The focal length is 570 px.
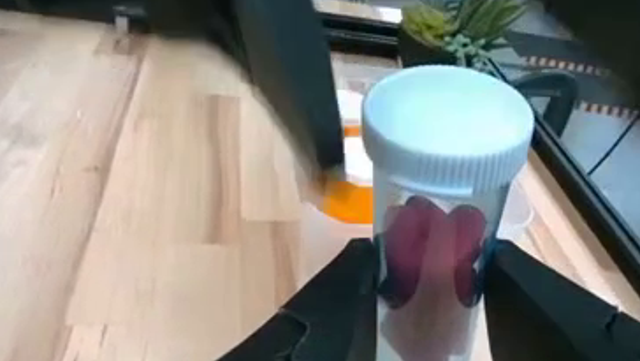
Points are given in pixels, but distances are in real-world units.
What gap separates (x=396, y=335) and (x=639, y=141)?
281.6cm

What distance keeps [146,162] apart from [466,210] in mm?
390

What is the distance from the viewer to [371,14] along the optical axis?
2.537 ft

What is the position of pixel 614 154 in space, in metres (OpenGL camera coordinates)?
(1.285, 0.114, -2.361)

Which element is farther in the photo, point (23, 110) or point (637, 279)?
point (23, 110)

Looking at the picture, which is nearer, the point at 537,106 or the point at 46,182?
the point at 46,182

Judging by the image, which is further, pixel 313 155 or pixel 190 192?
pixel 190 192

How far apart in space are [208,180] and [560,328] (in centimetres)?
38.6

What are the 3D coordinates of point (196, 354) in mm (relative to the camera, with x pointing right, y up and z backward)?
(-65, -93, -317)

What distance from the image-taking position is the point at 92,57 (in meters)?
0.556

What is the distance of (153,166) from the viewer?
17.36 inches

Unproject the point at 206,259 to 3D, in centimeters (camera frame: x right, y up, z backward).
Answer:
(-7.0, -5.0, -37.3)

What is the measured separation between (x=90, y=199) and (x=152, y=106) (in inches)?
5.14

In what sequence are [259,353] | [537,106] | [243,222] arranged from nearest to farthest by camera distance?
[259,353] < [243,222] < [537,106]

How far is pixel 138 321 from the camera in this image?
329mm

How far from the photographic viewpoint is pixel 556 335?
0.228ft

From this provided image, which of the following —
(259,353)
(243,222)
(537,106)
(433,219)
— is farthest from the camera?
(537,106)

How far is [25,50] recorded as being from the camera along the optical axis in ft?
1.795

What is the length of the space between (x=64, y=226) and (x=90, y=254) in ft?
0.103

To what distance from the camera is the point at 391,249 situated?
9.4 centimetres

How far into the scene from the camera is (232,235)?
395 mm

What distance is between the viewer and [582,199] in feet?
1.591

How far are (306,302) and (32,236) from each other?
335mm
